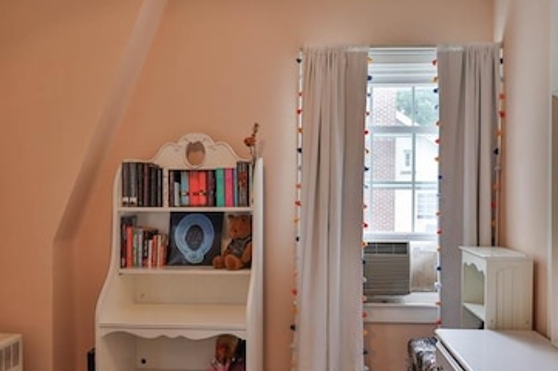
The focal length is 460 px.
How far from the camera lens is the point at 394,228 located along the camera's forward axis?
281cm

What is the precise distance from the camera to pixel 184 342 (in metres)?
2.72

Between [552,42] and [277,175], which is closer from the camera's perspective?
[552,42]

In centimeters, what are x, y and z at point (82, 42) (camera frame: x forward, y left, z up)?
(258, 105, 76)

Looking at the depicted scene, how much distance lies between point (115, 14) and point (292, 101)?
3.48 ft

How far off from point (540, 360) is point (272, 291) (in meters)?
1.49

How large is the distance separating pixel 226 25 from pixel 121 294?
166 cm

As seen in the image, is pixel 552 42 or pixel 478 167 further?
pixel 478 167

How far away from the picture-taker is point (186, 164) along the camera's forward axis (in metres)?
2.66

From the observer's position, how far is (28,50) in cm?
263

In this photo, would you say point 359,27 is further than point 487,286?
Yes

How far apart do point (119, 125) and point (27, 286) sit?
3.44 ft

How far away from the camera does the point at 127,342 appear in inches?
104

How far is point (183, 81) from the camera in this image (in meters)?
2.82

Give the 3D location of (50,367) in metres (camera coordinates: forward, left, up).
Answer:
(2.55, 1.27, -1.01)

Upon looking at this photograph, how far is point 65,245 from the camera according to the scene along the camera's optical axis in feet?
9.00

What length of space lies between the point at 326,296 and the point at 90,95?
1.69m

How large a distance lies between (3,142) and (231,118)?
1258 mm

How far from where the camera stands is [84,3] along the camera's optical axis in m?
2.59

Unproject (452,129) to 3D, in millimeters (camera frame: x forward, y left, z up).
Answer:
(2599, -969, 310)

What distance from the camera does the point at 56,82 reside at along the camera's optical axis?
2.60 m
